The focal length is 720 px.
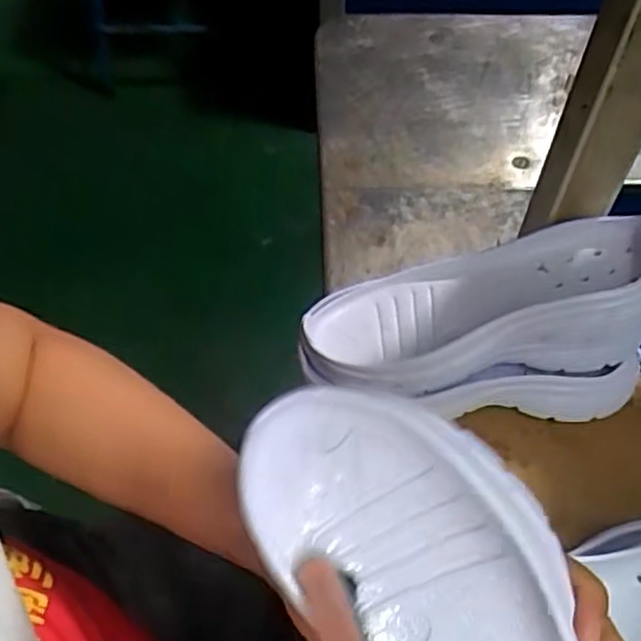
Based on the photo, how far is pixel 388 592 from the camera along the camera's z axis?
0.815 feet

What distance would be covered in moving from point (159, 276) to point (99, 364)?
5.398 feet

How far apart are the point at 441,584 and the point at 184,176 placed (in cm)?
176.4

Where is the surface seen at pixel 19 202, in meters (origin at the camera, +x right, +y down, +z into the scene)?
(-0.807, -0.301, 2.064)

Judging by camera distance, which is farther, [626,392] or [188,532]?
[626,392]

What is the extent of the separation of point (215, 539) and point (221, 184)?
159.9cm

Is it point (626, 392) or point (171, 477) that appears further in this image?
point (626, 392)

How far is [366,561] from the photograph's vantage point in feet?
0.81

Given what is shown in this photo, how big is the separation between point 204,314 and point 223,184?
0.35 m

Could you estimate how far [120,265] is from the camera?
2.03 m

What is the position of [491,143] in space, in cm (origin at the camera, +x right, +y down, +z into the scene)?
(15.5, -15.4, 67.8)

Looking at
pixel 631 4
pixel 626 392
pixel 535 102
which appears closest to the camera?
pixel 631 4

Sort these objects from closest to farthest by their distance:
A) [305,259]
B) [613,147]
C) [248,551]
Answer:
[248,551] → [613,147] → [305,259]

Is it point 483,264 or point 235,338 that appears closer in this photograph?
point 483,264

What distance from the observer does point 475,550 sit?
242mm

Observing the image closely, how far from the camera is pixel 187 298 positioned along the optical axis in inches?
79.18

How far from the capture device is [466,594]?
244 millimetres

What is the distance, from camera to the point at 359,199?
0.64 metres

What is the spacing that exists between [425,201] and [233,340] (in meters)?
1.41

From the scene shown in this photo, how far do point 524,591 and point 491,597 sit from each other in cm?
1.2

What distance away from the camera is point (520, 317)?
443mm

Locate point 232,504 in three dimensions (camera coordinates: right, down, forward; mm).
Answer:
(-43, 91, 346)

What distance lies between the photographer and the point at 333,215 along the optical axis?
2.076 ft
